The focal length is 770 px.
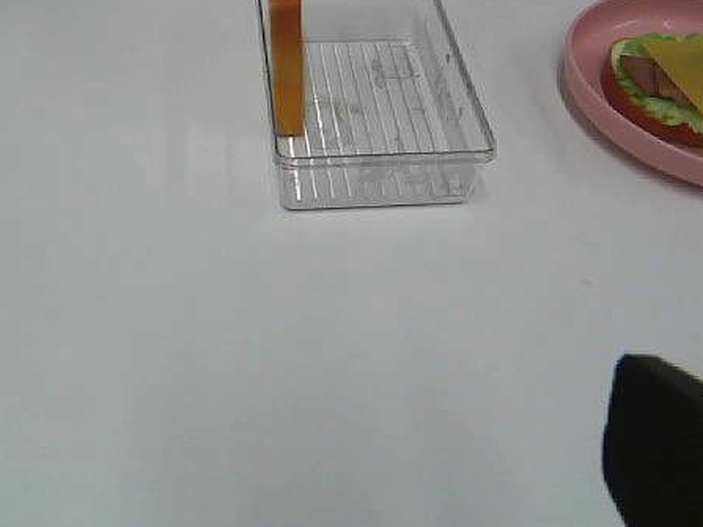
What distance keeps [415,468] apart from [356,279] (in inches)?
4.49

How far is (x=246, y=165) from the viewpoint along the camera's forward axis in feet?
1.628

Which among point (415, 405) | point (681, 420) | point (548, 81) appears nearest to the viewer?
point (681, 420)

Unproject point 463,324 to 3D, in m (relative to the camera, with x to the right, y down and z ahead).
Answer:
(0.061, 0.033, 0.438)

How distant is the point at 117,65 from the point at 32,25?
81 mm

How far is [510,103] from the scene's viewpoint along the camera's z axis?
0.563 metres

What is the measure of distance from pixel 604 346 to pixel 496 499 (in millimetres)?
114

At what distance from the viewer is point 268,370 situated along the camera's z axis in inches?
15.93

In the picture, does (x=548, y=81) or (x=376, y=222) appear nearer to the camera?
(x=376, y=222)

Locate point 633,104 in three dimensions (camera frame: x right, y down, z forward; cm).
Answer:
(18.9, -10.8, 53.6)

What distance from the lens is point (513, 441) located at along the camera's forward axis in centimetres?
39.7

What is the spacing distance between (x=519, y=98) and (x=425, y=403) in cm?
26.4

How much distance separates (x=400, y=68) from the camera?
575 mm

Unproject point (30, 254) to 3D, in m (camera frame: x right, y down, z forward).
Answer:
(-0.183, -0.005, 0.432)

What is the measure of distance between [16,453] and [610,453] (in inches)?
12.30

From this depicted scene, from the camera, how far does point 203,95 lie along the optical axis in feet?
1.752

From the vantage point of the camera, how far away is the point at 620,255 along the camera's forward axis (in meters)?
0.483

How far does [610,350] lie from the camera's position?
1.438 ft

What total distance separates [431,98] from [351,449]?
0.907ft

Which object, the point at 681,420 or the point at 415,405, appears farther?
the point at 415,405

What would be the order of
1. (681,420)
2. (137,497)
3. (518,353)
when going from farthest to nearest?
(518,353), (137,497), (681,420)

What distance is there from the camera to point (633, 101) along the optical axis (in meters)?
0.536

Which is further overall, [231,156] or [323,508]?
[231,156]
